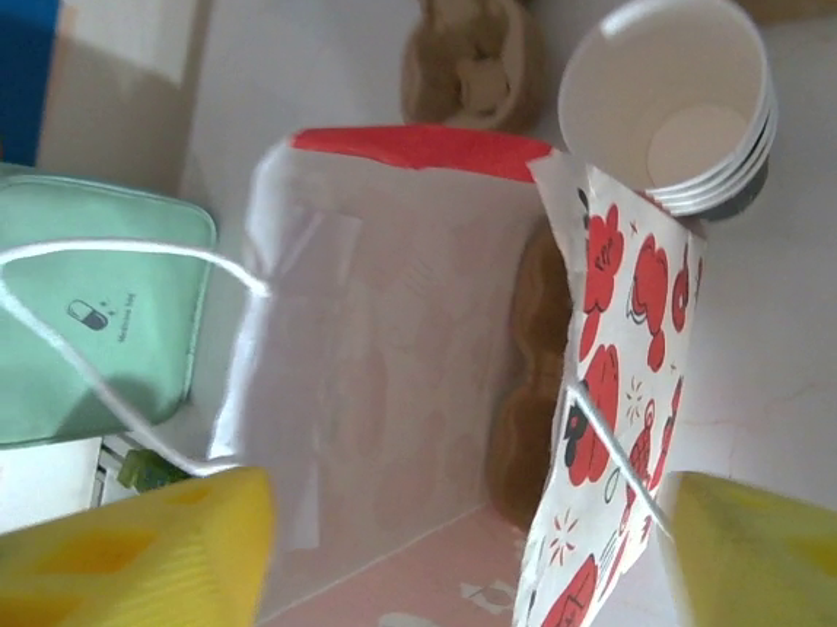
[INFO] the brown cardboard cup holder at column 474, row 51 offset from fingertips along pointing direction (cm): 40.8
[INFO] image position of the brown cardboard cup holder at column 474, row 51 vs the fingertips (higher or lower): higher
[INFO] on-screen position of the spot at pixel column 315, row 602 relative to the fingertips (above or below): below
